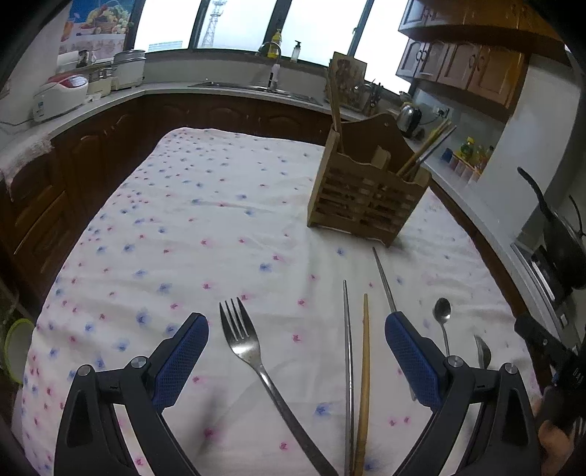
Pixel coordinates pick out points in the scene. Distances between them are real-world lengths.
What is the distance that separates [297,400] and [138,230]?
26.8 cm

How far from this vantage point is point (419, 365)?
2.66 inches

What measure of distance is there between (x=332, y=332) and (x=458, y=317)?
22.7cm

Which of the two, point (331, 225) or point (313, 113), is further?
point (313, 113)

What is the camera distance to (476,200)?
687mm

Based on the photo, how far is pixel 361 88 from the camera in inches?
54.03

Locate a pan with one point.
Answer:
[561, 238]

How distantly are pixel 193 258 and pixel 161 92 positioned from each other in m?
1.301

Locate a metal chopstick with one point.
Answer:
(348, 366)

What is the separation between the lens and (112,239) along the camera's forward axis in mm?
223

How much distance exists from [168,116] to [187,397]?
1.418 meters

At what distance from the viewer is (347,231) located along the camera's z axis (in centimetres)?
34.6

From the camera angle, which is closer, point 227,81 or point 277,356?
point 277,356

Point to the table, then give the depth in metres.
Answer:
(219, 219), 0.298 metres

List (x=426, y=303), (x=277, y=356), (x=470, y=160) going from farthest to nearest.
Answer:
(x=470, y=160) > (x=426, y=303) > (x=277, y=356)

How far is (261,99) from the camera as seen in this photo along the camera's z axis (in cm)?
107.5

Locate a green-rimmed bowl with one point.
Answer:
(17, 348)

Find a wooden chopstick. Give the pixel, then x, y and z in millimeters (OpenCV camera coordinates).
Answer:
[363,377], at (68, 134, 181)

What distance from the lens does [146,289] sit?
0.635 feet

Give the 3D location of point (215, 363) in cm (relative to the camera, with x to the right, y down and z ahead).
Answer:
(-6.6, 10.5, 16.3)

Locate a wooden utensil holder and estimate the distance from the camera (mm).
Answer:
(366, 194), 297 mm

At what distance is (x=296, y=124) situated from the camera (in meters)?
1.200

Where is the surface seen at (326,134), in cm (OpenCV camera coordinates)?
(19.8, -62.3, 125.2)
